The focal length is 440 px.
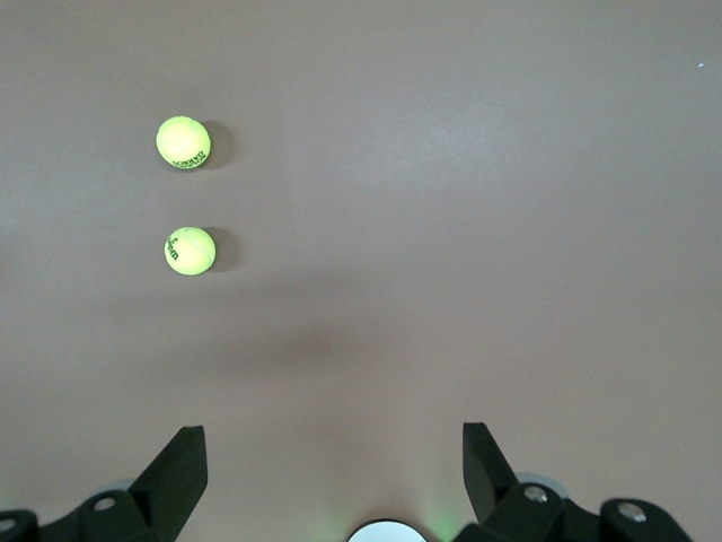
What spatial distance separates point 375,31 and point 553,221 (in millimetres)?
371

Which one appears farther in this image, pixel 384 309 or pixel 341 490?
pixel 341 490

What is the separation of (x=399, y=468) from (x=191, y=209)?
519 mm

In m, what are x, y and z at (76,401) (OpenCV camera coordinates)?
(-0.461, 0.206, 0.693)

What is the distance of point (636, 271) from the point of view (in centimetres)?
64.9

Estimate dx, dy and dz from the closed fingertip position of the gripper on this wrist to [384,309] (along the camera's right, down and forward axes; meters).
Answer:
(0.042, -0.004, 0.499)

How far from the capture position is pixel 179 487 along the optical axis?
12.8 centimetres

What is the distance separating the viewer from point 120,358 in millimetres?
680

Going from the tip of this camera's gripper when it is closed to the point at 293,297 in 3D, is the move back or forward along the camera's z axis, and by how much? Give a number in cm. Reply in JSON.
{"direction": "forward", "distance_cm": 49.7}

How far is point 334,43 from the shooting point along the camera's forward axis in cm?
60.2

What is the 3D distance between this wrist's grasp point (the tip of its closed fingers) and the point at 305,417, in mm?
561

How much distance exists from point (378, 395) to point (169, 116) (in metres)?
0.517

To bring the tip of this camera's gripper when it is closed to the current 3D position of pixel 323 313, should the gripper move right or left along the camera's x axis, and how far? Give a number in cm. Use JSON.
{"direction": "left", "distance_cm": 5.1}

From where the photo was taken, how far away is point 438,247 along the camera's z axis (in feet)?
2.121

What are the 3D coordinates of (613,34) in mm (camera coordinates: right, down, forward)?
(344, -329, 596)

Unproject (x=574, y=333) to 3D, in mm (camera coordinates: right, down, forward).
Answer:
(323, 93, 665)

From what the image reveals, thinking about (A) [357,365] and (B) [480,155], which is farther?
(A) [357,365]

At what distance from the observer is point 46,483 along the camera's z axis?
717mm

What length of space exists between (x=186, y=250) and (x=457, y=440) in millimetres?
503

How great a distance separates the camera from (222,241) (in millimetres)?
648

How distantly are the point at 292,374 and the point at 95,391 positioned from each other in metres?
0.319

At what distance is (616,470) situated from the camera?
702 millimetres

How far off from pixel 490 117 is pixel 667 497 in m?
0.673

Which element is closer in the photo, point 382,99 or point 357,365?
point 382,99

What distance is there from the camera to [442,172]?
629 millimetres
